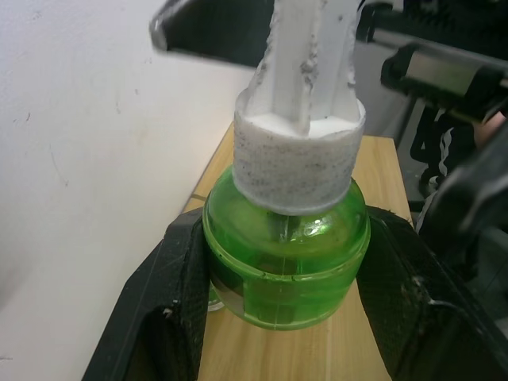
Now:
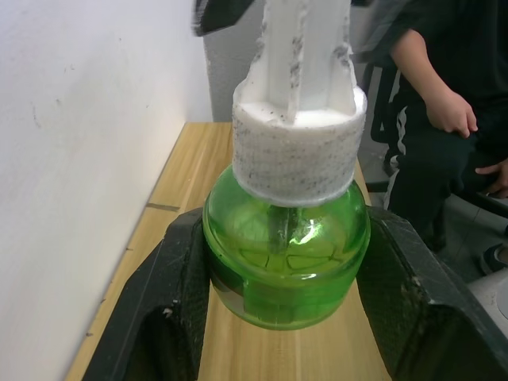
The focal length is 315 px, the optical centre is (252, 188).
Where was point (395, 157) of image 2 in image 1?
[435, 178]
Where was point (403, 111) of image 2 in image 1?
[449, 132]
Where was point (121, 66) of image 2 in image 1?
[187, 63]
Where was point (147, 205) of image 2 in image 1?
[191, 196]
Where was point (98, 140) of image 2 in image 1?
[161, 130]
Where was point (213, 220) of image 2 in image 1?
on the gripper
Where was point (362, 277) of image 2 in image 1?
on the gripper
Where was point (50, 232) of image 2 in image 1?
[114, 210]
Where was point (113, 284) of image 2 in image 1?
hidden
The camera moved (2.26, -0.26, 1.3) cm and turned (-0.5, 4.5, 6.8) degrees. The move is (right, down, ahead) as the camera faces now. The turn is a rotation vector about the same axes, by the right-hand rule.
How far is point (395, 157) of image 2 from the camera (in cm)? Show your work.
Same point in image 1: (435, 178)
Lens distortion: small
Without the rotation = (435, 178) rotated by (0.5, -4.5, -6.8) degrees = (401, 156)
Disparity in x = 401 − 395 = 6 px, too small to triangulate
Depth by eye ≈ 83.4 cm
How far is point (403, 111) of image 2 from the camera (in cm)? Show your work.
Same point in image 1: (449, 132)
Lens distortion: small
Without the rotation = (449, 132) rotated by (0.5, -4.5, -6.8) degrees = (409, 111)
Disparity in x = 409 − 403 = 6 px, too small to triangulate
Depth by eye ≈ 87.2 cm
